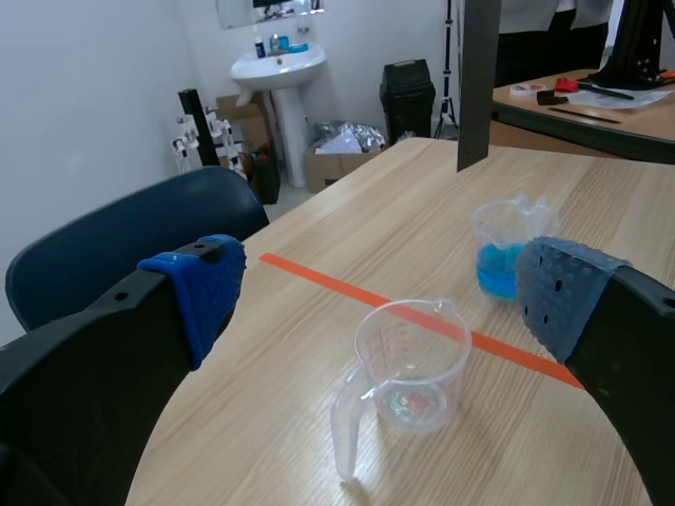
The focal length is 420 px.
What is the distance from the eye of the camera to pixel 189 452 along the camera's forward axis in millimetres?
375

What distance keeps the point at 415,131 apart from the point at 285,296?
236.0 cm

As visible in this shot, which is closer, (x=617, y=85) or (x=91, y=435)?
(x=91, y=435)

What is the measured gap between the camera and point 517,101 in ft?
3.631

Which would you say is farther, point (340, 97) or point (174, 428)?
point (340, 97)

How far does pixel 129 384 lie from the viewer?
80 millimetres

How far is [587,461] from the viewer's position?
1.053 feet

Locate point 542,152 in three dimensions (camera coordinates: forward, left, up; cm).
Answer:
(82.0, -40.1, 21.5)

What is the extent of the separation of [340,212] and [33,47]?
165.7cm

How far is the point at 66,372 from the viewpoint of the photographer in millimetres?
66

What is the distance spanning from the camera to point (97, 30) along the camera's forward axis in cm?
183.6

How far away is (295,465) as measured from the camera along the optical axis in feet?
1.154

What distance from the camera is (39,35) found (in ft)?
5.289

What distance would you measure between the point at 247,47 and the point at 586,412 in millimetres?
2726

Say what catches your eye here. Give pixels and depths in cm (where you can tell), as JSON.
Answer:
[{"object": "white sink", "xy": [276, 65], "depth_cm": 238.3}, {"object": "blue cup", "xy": [509, 247], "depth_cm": 45.9}, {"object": "plate", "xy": [476, 85], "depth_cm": 31.4}, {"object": "clear cup", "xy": [407, 365]}, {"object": "black bin", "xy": [407, 96], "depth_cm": 252.9}]

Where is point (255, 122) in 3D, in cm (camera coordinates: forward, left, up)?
(263.0, 54.0, 87.6)

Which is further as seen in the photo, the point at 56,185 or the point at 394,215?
the point at 56,185

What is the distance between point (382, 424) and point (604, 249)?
38.7 cm
